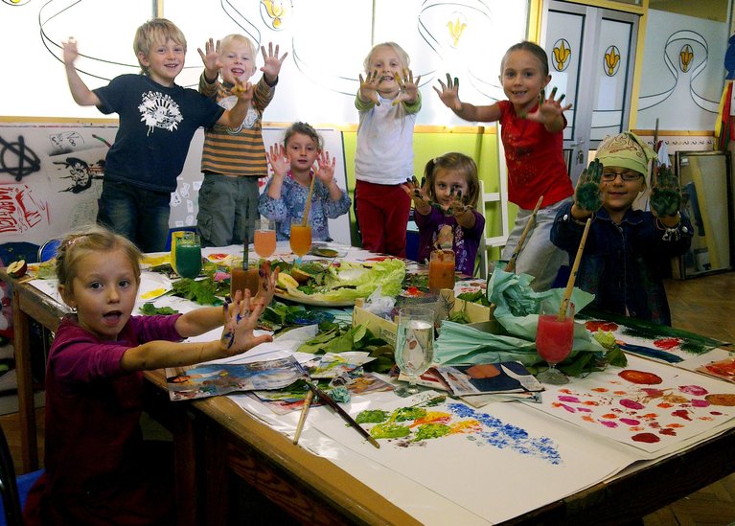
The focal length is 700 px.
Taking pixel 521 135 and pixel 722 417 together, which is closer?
pixel 722 417

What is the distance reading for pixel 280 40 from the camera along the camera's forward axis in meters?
4.45

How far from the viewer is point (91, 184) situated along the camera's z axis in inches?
145

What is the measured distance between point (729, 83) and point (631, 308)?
577cm

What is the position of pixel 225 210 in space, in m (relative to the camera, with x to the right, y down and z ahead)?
(-0.79, -0.29, 3.86)

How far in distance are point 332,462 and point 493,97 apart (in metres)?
5.11

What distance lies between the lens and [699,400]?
144 centimetres

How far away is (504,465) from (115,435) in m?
0.87

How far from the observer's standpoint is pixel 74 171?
3.60 m

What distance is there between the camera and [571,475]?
110cm

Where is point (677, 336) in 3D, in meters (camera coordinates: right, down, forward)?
(0.83, 0.20, 1.87)

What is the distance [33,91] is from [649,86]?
18.5 feet

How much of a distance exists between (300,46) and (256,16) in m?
0.38

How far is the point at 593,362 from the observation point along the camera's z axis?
1605 millimetres

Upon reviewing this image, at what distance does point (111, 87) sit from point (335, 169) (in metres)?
1.75

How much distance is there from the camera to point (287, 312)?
1912 millimetres

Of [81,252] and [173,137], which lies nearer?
[81,252]

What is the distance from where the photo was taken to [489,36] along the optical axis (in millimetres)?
5645

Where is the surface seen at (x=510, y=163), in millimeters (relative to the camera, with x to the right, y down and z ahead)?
(711, -496, 3469)

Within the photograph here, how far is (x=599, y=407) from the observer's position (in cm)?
138

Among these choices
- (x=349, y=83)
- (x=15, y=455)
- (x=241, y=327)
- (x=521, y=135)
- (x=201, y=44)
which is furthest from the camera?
(x=349, y=83)

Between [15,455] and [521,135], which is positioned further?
[521,135]

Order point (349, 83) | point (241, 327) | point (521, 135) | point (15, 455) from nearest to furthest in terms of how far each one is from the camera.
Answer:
1. point (241, 327)
2. point (15, 455)
3. point (521, 135)
4. point (349, 83)
